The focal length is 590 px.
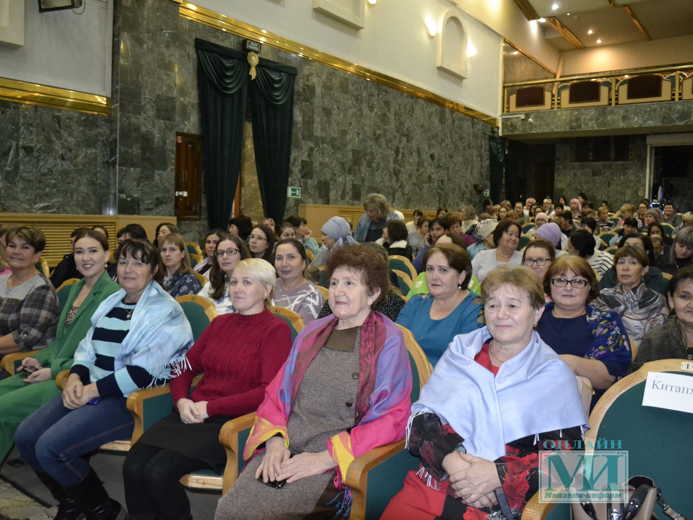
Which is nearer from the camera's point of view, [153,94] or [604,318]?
[604,318]

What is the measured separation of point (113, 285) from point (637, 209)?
53.8 ft

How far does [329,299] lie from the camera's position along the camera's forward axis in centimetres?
226

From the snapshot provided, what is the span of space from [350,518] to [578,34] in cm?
2076

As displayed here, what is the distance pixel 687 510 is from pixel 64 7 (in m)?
7.15

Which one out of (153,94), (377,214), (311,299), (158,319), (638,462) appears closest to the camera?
(638,462)

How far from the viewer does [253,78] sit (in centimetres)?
909

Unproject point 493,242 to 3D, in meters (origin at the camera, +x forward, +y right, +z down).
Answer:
(5.16, 1.28, -0.15)

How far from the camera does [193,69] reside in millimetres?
8307

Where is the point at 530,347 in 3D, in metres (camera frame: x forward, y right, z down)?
(1.90, 0.59, 0.28)

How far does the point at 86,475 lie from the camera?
2.56 metres

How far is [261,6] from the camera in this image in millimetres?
9158

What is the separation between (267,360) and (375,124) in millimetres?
10116

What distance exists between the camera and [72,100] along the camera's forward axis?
23.4ft

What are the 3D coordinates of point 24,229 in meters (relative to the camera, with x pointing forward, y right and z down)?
(3.41, -1.88, -0.18)

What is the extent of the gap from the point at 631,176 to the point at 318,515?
17611 mm

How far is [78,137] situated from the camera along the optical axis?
7.29 m

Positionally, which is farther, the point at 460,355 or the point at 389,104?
the point at 389,104

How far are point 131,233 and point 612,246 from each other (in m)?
5.36

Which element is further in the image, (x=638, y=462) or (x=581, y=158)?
(x=581, y=158)

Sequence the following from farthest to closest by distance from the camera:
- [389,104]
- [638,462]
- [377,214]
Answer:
1. [389,104]
2. [377,214]
3. [638,462]

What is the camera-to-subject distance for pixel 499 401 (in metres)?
1.86

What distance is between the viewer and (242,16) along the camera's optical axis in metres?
8.90
